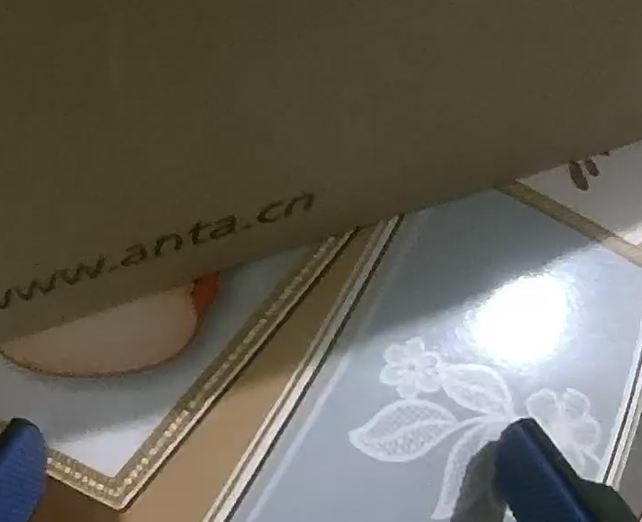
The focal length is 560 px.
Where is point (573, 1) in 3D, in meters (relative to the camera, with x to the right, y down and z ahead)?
(0.046, -0.046, 0.083)

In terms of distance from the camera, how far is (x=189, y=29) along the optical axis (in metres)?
0.06

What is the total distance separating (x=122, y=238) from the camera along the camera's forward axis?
0.321ft

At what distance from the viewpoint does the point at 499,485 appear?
108 millimetres

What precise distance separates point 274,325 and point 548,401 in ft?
0.22

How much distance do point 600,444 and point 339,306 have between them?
0.236 feet

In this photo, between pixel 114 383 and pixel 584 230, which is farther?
pixel 584 230

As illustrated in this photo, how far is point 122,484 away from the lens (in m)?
0.10

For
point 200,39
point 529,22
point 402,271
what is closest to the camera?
point 200,39

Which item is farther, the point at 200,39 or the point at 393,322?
the point at 393,322

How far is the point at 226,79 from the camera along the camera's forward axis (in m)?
0.07

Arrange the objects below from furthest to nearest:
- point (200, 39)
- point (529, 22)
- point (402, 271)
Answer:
point (402, 271)
point (529, 22)
point (200, 39)

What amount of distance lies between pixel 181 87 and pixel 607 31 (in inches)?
3.33

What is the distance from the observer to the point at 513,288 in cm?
13.2

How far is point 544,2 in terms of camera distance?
8.2 cm

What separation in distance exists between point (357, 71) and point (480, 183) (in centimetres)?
6.6

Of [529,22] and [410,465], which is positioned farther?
[410,465]

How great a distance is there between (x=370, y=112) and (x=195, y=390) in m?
0.07

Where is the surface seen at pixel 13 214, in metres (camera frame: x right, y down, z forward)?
(-0.049, -0.008, 0.079)

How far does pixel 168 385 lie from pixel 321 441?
0.04 meters

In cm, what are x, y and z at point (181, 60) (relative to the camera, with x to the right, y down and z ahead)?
(-1.8, -2.6, 6.7)

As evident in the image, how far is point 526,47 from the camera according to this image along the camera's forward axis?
9.2 centimetres

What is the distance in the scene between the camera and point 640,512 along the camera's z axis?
10.8 cm
